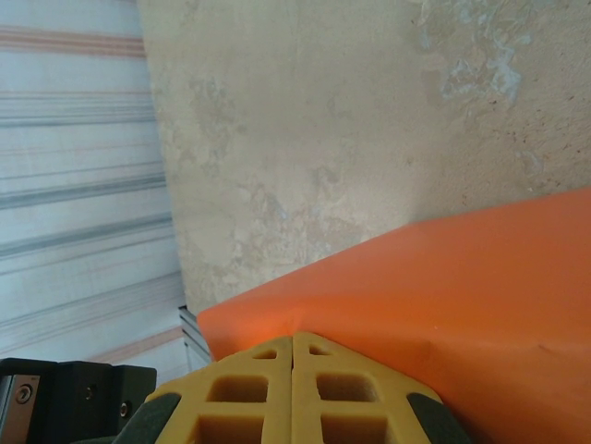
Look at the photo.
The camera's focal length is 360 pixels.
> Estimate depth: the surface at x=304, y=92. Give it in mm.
298 millimetres
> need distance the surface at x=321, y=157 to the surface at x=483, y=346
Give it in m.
0.248 metres
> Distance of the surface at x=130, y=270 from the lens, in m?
0.646 metres
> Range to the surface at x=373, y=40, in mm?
235 millimetres
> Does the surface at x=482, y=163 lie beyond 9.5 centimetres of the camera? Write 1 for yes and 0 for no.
1
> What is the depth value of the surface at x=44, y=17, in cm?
53.0 centimetres
